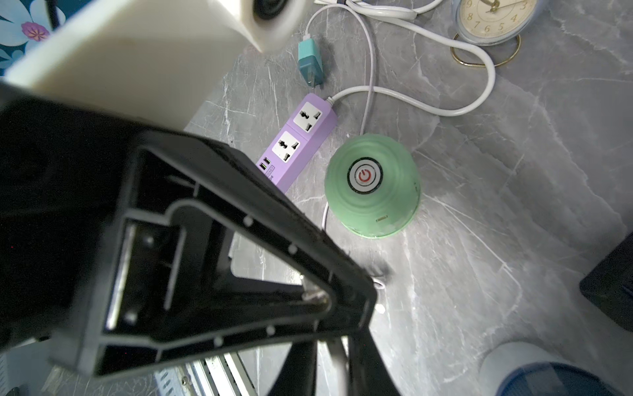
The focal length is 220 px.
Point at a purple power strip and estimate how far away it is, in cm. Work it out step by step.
Position in the image: (311, 124)
Edge pixels: (281, 129), (314, 153)
Size in pixels = sqrt((314 - 281)^2 + (153 - 129)^2) = 41 px
Real size ≈ 5.8 cm
Depth = focal length * real size / size in pixels = 220 * 5.8 / 41 = 31.1 cm
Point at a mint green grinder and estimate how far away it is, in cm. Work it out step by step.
Position in the image: (372, 176)
Edge pixels: (356, 137), (389, 235)
Size in pixels = sqrt((389 - 356)^2 + (235 - 137)^2) = 103 px
Real size ≈ 8.1 cm
Depth = focal length * real size / size in pixels = 220 * 8.1 / 103 = 17.3 cm
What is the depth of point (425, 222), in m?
0.26
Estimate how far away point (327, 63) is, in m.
0.36
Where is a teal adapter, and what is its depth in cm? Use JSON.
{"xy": [311, 65], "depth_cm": 32.0}
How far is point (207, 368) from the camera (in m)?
0.31
